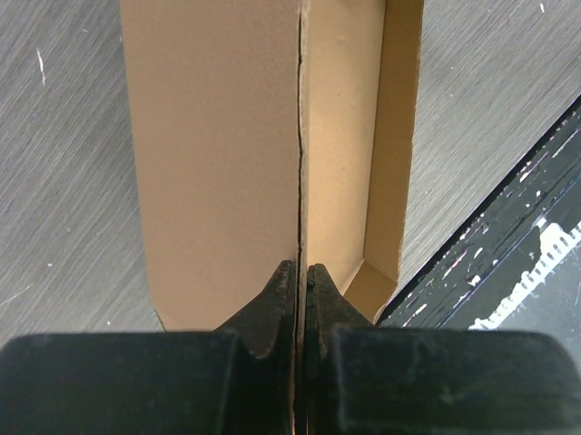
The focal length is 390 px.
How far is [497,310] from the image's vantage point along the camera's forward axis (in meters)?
0.445

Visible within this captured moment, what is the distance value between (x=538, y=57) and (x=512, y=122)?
0.206 feet

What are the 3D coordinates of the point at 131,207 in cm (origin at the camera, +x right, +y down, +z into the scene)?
(-13.5, -0.8, 33.8)

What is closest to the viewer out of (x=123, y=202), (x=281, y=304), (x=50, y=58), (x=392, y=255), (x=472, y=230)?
(x=281, y=304)

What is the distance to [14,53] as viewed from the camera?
28.9cm

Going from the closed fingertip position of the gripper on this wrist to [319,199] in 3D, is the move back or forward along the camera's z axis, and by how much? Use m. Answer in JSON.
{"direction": "forward", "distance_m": 0.203}

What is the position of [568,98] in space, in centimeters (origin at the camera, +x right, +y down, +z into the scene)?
(27.8, -11.9, 37.9)

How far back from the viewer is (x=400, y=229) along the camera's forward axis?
353mm

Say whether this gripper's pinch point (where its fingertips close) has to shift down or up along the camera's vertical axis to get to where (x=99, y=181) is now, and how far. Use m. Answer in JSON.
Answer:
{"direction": "up", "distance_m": 0.048}

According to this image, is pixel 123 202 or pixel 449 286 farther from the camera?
pixel 449 286

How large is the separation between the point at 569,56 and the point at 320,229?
29.3 centimetres

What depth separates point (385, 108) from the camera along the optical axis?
1.124 ft

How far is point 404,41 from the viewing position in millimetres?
320

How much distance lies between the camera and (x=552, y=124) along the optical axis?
38.6cm

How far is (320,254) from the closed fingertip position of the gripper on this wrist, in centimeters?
22.3

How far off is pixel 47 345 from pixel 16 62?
336mm

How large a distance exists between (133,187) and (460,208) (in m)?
0.313

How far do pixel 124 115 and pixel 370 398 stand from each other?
33.0 cm

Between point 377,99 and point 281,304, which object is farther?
point 377,99

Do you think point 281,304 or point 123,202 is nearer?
point 281,304

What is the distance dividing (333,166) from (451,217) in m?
0.144

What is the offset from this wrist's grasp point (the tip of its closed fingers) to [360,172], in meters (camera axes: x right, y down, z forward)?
(0.062, -0.060, 0.213)

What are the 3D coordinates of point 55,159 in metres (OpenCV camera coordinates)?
(-0.185, -0.046, 0.316)

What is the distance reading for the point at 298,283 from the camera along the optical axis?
11.4cm

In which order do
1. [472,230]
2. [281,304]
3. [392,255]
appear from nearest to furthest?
[281,304], [392,255], [472,230]

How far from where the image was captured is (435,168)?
37.7 centimetres

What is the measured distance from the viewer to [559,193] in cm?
41.0
